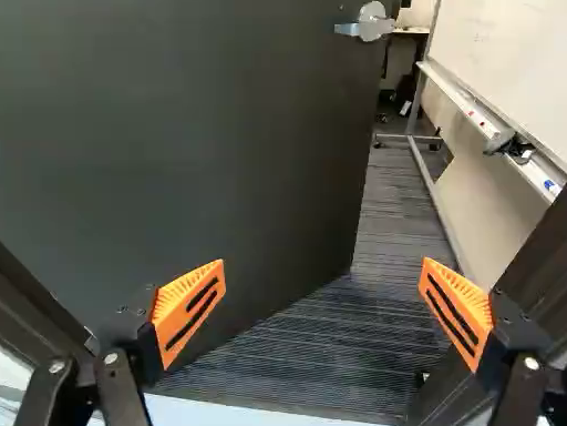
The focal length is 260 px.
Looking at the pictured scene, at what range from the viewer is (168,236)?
687mm

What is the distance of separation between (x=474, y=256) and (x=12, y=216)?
5.004 ft

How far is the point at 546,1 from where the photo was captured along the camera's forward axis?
648mm

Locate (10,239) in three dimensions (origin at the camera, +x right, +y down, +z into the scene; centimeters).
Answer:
(-48.9, 4.6, 52.7)

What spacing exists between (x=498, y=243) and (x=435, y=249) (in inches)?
14.58

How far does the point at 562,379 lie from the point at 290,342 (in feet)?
3.42

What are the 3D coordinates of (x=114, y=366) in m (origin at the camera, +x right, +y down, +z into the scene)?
(-0.062, 0.057, 0.108)

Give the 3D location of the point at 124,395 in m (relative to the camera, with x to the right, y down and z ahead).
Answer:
(-0.054, 0.063, 0.099)

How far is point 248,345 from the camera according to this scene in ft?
3.42

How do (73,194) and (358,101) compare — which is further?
(358,101)

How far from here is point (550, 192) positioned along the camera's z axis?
0.59 m

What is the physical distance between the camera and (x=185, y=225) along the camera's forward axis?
693mm

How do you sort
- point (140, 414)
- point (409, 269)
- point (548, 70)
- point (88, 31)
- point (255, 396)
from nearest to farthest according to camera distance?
point (140, 414), point (88, 31), point (548, 70), point (255, 396), point (409, 269)

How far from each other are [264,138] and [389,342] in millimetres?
885

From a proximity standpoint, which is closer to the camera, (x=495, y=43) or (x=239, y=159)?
(x=239, y=159)

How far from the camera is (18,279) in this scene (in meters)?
0.57

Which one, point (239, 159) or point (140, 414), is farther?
point (239, 159)

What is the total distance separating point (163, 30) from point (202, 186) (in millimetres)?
315

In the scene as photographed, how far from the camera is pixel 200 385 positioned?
0.95m

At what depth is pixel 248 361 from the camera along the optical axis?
1.00 meters

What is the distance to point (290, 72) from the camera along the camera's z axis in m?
0.60

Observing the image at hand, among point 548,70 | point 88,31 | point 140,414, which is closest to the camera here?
point 140,414

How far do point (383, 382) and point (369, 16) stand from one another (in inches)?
43.56
